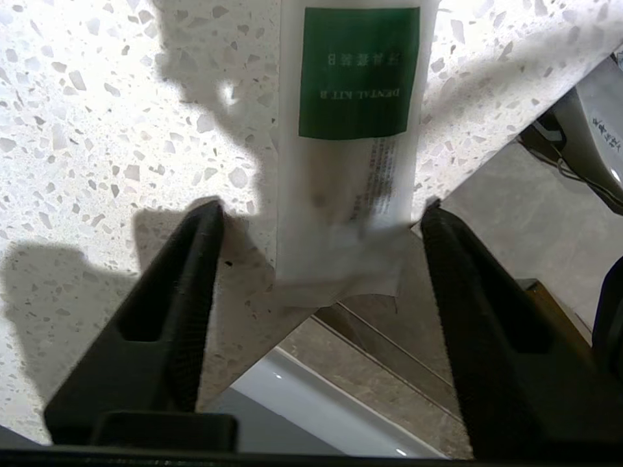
1. Which of pixel x=364, y=347 or pixel x=485, y=43 is the shorter distance from the camera?
pixel x=485, y=43
2. Tell me how far into the scene the green-labelled packet at x=354, y=117 sits, measured from the camera. Use millimeters. Leave out the unit.
100
3. nearer the camera? pixel x=430, y=179 or pixel x=534, y=222
pixel x=430, y=179
4. Which of pixel x=289, y=433 and pixel x=387, y=114 is the camera farther from?
pixel x=289, y=433
